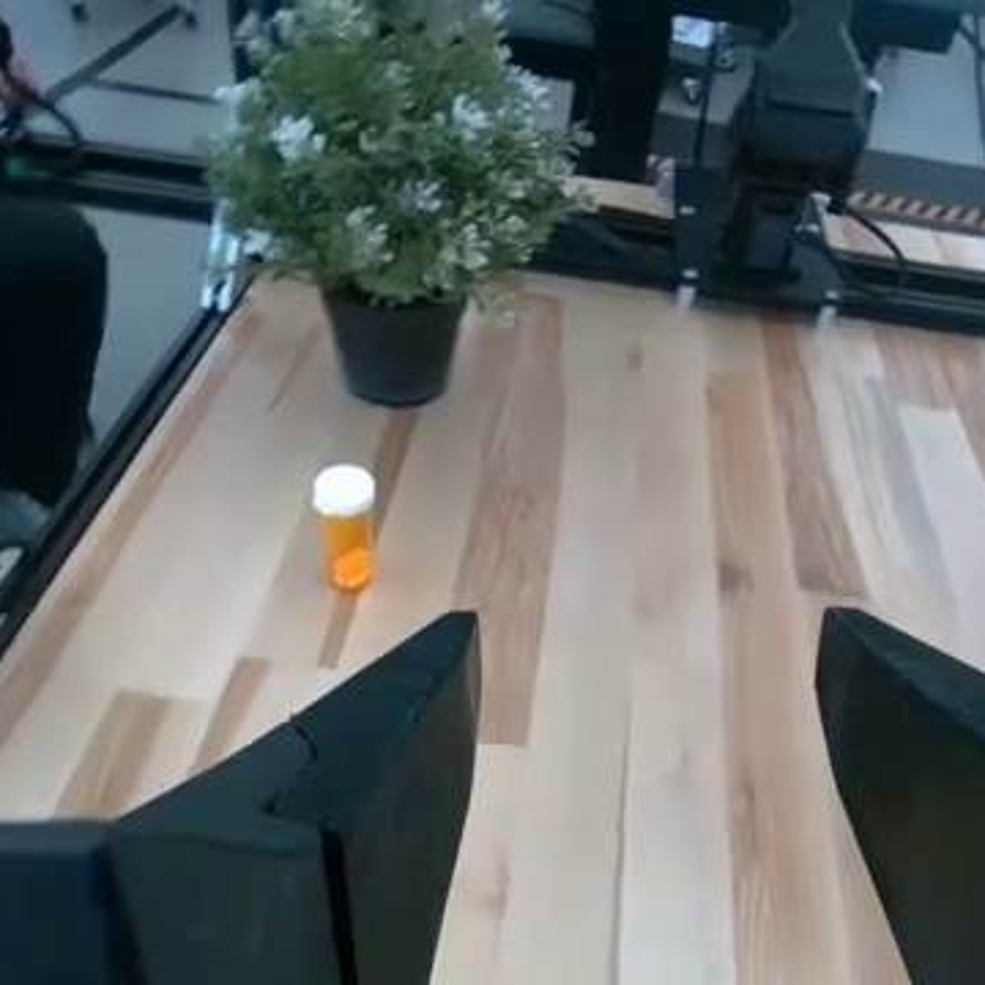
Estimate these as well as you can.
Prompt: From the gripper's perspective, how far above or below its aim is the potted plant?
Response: up by 5.9 cm

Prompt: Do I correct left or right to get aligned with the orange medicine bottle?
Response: left

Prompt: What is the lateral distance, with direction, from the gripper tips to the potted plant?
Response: left by 9.4 cm

